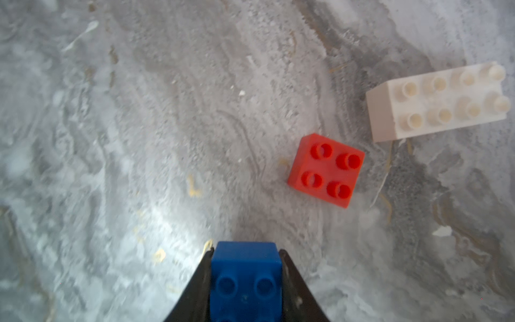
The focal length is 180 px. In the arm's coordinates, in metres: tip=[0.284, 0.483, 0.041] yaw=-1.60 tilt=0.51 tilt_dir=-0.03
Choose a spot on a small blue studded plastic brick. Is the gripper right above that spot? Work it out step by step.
Small blue studded plastic brick: pixel (245, 281)
Spot straight below the gripper: (248, 261)
Error right in the image ≈ -0.001 m
Error up in the image ≈ 0.001 m
Image right, in the arm's axes = (cos(yaw), sin(yaw)) = (cos(-1.60), sin(-1.60)) = (-0.029, -1.000)
Image up, in the arm's axes = (-sin(yaw), cos(yaw)) = (1.000, -0.029)
Move = error right · image right + error up · image up = -0.001 · (-0.029, -1.000) + 0.001 · (1.000, -0.029) = (0.001, 0.001) m
New position = tip + move = (0.284, 0.483) + (0.001, 0.001) = (0.285, 0.484) m
Length of the move = √(0.001² + 0.001²) = 0.001 m
Lined up (within 0.02 m)? 0.001 < 0.02, so yes
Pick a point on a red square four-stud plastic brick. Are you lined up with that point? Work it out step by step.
Red square four-stud plastic brick: pixel (325, 169)
Spot straight below the gripper: (248, 261)
Error right in the image ≈ 0.043 m
Error up in the image ≈ 0.045 m
Image right, in the arm's axes = (cos(yaw), sin(yaw)) = (cos(-1.60), sin(-1.60)) = (-0.029, -1.000)
Image up, in the arm's axes = (-sin(yaw), cos(yaw)) = (1.000, -0.029)
Move = error right · image right + error up · image up = 0.043 · (-0.029, -1.000) + 0.045 · (1.000, -0.029) = (0.044, -0.044) m
New position = tip + move = (0.284, 0.483) + (0.044, -0.044) = (0.328, 0.439) m
Length of the move = √(0.044² + (-0.044)²) = 0.062 m
Lined up (within 0.02 m)? 0.062 ≥ 0.02, so no
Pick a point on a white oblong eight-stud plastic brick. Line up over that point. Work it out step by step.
White oblong eight-stud plastic brick: pixel (437, 100)
Spot straight below the gripper: (248, 261)
Error right in the image ≈ 0.103 m
Error up in the image ≈ 0.081 m
Image right, in the arm's axes = (cos(yaw), sin(yaw)) = (cos(-1.60), sin(-1.60)) = (-0.029, -1.000)
Image up, in the arm's axes = (-sin(yaw), cos(yaw)) = (1.000, -0.029)
Move = error right · image right + error up · image up = 0.103 · (-0.029, -1.000) + 0.081 · (1.000, -0.029) = (0.078, -0.105) m
New position = tip + move = (0.284, 0.483) + (0.078, -0.105) = (0.362, 0.378) m
Length of the move = √(0.078² + (-0.105)²) = 0.131 m
Already lined up (within 0.02 m)? 0.131 ≥ 0.02, so no
